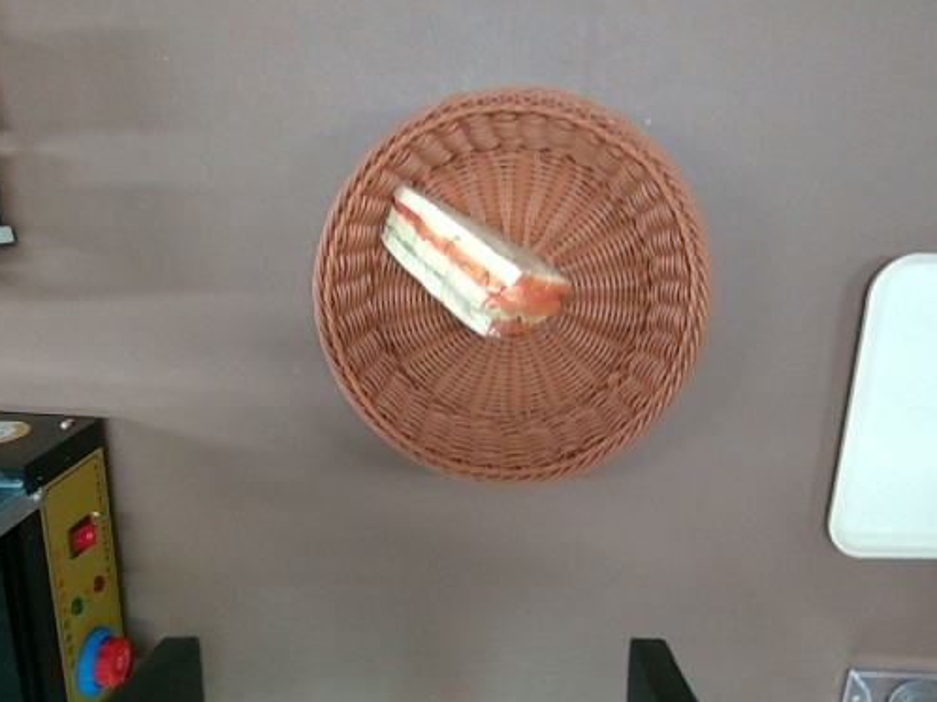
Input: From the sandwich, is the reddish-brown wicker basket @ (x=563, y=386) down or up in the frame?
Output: Down.
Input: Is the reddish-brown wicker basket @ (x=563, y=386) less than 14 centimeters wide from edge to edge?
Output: No.
